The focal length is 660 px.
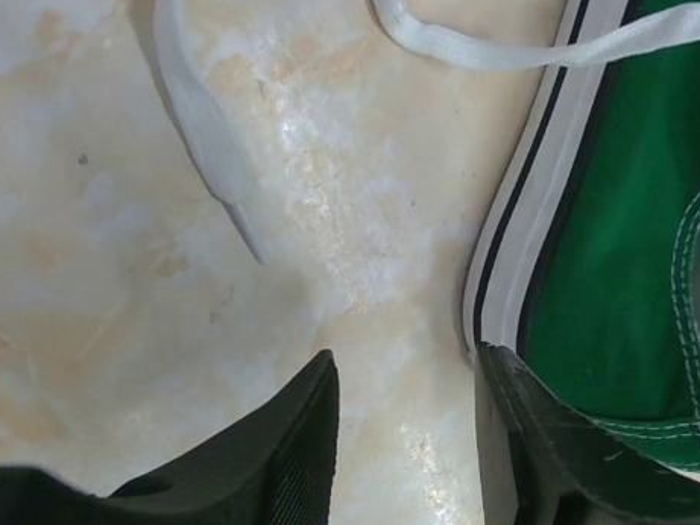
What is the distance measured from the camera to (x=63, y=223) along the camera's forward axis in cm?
14.3

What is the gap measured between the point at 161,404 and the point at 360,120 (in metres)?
0.086

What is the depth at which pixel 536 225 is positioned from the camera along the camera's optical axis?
0.185 metres

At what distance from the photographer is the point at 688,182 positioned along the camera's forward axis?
0.558 feet

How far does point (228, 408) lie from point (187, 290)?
0.033m

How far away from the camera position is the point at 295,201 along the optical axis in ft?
0.550

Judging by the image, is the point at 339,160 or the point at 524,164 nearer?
the point at 339,160

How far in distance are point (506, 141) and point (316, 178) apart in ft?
0.211

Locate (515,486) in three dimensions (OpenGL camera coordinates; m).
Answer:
(0.025, -0.034, -0.096)

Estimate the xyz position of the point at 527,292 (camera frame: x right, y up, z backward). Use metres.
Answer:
(0.052, -0.009, -0.188)

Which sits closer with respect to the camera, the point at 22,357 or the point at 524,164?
the point at 22,357

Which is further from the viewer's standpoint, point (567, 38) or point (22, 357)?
point (567, 38)

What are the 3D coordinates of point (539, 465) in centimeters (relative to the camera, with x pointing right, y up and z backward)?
(2.5, -2.7, -8.4)

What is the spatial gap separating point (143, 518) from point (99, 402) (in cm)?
11.8

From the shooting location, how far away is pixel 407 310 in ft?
0.628

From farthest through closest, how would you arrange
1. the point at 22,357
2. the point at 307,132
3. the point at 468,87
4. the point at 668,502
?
the point at 468,87 > the point at 307,132 > the point at 22,357 > the point at 668,502

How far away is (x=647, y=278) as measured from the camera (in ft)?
0.582

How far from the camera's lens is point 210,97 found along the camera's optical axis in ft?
0.501

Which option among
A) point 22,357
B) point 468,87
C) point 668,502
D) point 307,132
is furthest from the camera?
point 468,87

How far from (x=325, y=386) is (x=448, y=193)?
0.089 m

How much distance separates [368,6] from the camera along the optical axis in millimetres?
167

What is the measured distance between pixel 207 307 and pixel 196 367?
1.5 centimetres

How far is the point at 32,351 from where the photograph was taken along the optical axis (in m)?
0.145
